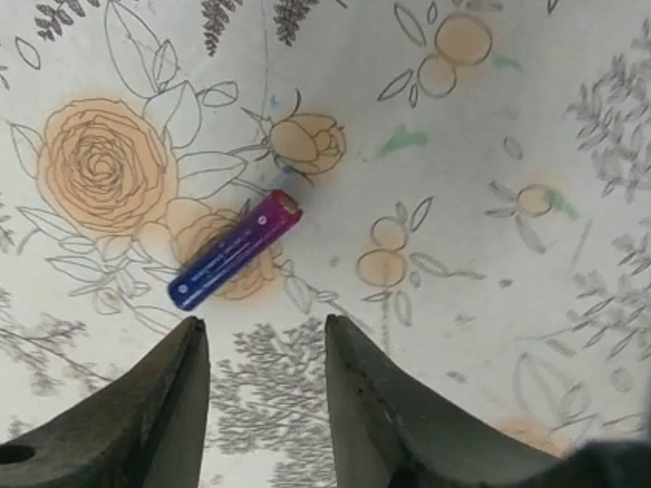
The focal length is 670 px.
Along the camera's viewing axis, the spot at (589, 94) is 6.2 inches out.
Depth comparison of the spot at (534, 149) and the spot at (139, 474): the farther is the spot at (534, 149).
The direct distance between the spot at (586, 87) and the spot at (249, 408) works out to 5.1 inches.
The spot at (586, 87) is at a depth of 6.2 inches.
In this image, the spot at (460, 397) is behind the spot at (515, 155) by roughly 1.1 inches.
